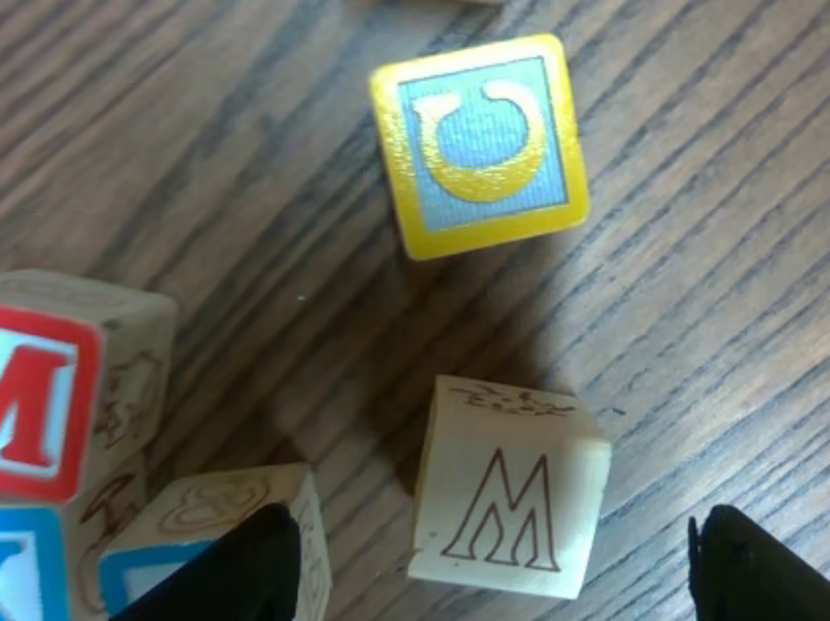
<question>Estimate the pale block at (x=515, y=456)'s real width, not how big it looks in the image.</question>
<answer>3.1 cm.</answer>
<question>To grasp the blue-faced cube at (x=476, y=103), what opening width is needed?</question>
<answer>2.9 cm.</answer>
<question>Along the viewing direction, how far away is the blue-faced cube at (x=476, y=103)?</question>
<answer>9.6 cm.</answer>
